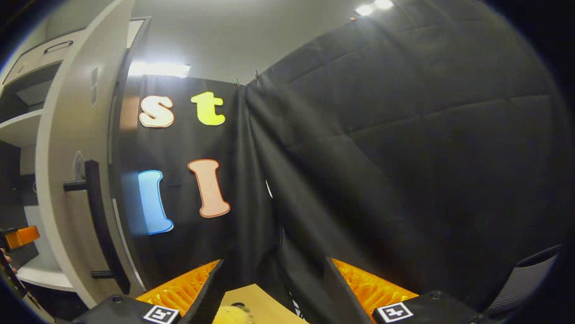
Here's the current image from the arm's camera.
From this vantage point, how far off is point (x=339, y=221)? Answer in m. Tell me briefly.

In camera coordinates, point (x=339, y=221) has a depth of 0.755 meters.

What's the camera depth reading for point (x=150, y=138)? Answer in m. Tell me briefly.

The z-distance from the camera to point (x=150, y=138) is 0.779 meters.

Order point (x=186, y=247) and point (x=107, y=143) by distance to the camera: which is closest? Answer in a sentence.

In this photo, of point (x=186, y=247) and point (x=107, y=143), the one closer to the camera is point (x=107, y=143).

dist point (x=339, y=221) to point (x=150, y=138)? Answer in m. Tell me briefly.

The distance of point (x=339, y=221) from point (x=150, y=138) is about 0.931 meters.

